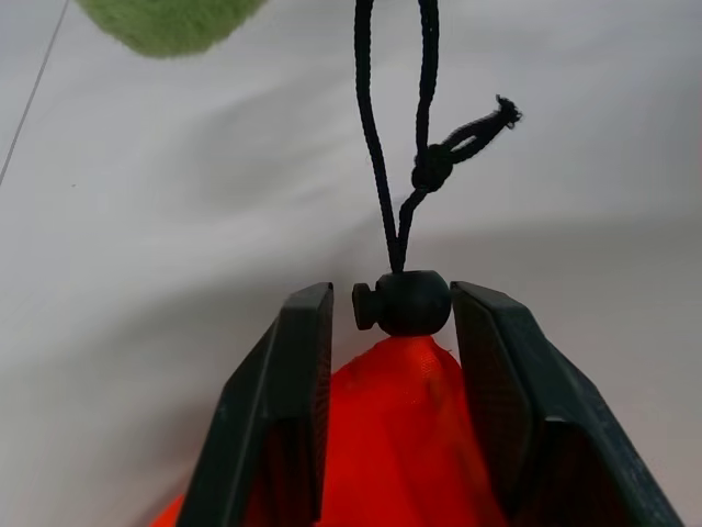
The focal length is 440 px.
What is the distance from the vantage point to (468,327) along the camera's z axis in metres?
0.094

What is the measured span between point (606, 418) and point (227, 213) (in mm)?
142

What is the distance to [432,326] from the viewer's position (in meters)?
0.104

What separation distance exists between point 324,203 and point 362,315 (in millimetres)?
65

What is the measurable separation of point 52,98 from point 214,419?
25.7 centimetres

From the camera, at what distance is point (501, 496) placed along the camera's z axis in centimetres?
7.3

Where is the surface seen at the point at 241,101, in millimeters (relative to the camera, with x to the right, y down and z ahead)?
(-50, -74, 194)

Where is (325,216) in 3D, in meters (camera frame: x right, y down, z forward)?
(-0.010, -0.017, 0.155)

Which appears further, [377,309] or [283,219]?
[283,219]

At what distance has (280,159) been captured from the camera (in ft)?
0.572

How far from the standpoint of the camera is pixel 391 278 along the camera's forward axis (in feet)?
0.354

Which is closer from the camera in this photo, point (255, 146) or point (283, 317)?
point (283, 317)

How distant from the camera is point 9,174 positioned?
217 millimetres

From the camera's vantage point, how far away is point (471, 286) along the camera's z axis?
10.5 centimetres

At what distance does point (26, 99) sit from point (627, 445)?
31.5cm

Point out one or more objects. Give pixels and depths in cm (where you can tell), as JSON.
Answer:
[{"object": "thin knotted black cord", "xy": [373, 143]}, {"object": "round black toggle", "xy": [408, 303], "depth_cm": 10.3}]

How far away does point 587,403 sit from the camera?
0.064 meters
